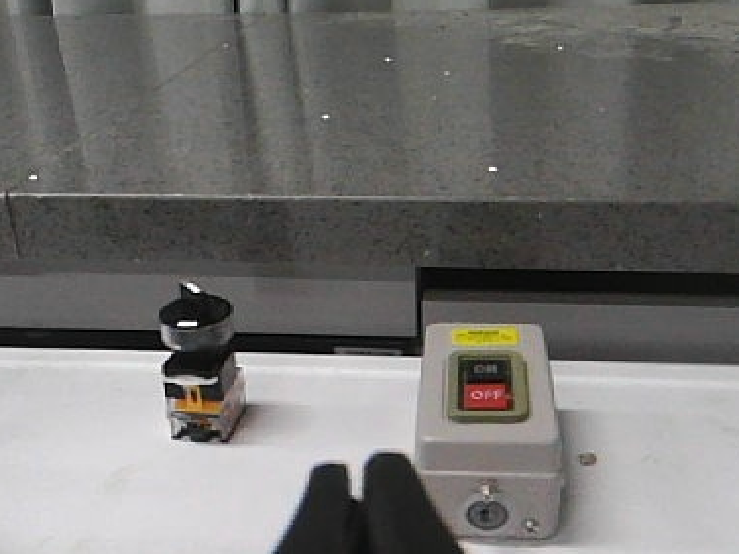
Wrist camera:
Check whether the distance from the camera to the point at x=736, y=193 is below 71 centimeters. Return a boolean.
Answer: true
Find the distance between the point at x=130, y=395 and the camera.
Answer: ~51 centimeters
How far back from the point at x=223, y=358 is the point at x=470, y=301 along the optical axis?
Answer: ~7 centimeters
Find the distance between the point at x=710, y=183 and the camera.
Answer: ~50 centimeters
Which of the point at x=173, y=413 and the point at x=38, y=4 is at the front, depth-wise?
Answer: the point at x=173, y=413
